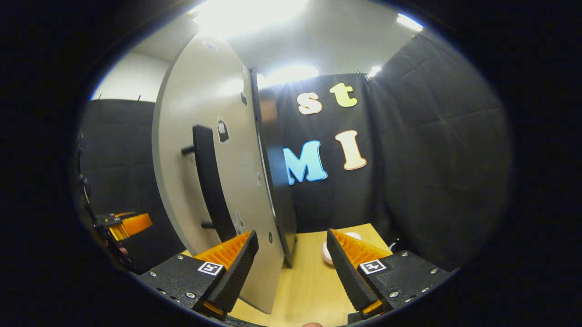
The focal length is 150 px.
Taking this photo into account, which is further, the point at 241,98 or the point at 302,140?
the point at 302,140

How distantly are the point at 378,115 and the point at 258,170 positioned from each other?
3.122 ft

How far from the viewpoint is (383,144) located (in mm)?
826

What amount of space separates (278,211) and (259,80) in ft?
1.835

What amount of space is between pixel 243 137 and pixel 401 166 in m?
0.864

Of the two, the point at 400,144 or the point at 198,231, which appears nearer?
the point at 198,231

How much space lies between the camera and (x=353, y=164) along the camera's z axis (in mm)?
912

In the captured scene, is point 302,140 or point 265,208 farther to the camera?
point 302,140

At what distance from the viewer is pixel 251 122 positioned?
394 millimetres

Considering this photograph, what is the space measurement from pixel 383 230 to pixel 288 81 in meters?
1.639

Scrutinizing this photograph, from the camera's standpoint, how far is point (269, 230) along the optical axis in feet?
1.207

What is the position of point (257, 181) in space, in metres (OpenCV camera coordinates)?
(-0.089, 0.044, 0.363)

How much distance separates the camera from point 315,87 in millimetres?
1071

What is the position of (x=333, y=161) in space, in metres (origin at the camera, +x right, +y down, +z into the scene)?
(0.280, -0.042, 0.953)

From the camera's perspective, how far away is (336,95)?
3.332 feet

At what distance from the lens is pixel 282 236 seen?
1.470 feet

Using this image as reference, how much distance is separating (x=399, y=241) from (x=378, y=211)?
322mm

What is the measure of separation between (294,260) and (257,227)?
409mm

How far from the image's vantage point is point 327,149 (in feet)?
3.204

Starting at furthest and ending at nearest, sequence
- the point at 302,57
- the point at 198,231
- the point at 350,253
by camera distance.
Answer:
1. the point at 302,57
2. the point at 198,231
3. the point at 350,253

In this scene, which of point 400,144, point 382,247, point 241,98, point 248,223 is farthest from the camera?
point 400,144

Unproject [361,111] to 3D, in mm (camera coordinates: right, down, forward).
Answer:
(532, -475, 935)

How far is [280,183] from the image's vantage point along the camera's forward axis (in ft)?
1.815
